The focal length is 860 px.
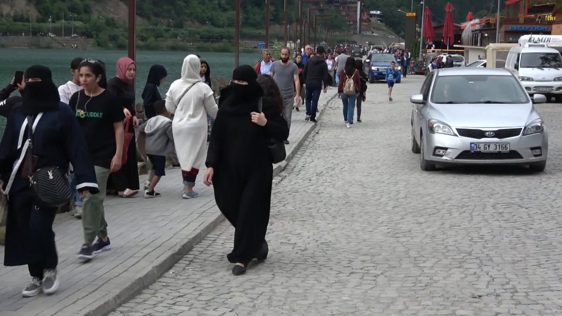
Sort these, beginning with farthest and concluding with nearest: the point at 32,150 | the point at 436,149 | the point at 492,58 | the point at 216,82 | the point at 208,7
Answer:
the point at 208,7 → the point at 492,58 → the point at 216,82 → the point at 436,149 → the point at 32,150

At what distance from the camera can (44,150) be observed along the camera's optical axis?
5.76m

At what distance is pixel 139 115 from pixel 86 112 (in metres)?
6.15

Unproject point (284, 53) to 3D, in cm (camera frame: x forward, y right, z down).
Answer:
(1806, 6, -219)

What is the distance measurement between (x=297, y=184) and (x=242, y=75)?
543 centimetres

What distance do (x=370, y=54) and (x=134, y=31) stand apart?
152 feet

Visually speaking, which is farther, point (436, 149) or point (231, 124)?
point (436, 149)

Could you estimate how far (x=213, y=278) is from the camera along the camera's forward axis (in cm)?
686

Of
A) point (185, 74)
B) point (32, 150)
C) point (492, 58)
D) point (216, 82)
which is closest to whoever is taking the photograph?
point (32, 150)

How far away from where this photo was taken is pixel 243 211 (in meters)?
6.97

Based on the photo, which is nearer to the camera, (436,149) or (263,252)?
(263,252)

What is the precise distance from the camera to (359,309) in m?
5.86

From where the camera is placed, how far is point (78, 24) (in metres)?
79.2

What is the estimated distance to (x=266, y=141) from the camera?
711 centimetres

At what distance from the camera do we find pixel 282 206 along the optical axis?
10.3 metres

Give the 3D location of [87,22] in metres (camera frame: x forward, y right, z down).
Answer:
(79.19, -17.81, -12.46)

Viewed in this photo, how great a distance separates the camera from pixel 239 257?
274 inches

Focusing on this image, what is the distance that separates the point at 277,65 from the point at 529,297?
1220 centimetres

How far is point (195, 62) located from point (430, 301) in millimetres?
5012

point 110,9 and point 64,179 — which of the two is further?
point 110,9

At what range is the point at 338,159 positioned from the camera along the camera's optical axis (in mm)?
15180

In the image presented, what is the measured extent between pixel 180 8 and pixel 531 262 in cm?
6060

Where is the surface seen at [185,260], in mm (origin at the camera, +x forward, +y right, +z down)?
(7484, -833, 889)
